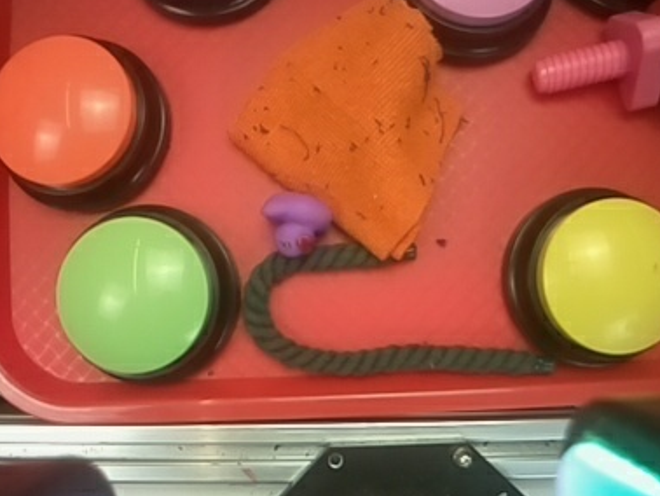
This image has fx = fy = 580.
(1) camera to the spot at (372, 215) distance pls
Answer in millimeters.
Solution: about 266 mm
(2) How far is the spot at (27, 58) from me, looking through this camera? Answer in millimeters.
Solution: about 264 mm
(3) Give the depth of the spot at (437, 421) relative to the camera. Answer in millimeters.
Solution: about 273 mm
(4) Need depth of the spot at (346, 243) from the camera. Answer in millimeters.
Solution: about 282 mm
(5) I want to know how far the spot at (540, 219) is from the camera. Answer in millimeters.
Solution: about 270 mm
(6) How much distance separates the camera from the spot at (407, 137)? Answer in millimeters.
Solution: about 263 mm
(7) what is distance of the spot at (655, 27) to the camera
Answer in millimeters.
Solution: about 254 mm
